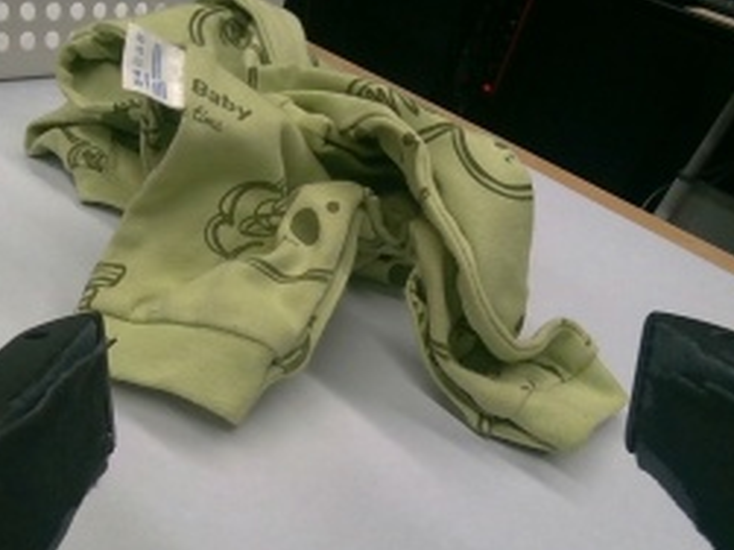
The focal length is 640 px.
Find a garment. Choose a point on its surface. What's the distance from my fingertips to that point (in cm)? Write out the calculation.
Where the fingertips would meet: pixel (367, 350), depth: about 11.2 cm
Garment: pixel (290, 185), depth: about 22.7 cm
Ahead = object depth - fingertip depth = 22.7 - 11.2 = 11.5 cm
Right of the fingertips: about -1.8 cm
Down from the fingertips: about -5.0 cm
Distance = sqrt(ahead^2 + right^2 + down^2) = sqrt(11.5^2 + (-1.8)^2 + (-5.0)^2) = 12.7 cm
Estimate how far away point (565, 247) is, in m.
0.363
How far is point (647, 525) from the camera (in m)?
0.206
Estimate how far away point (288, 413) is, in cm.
20.4
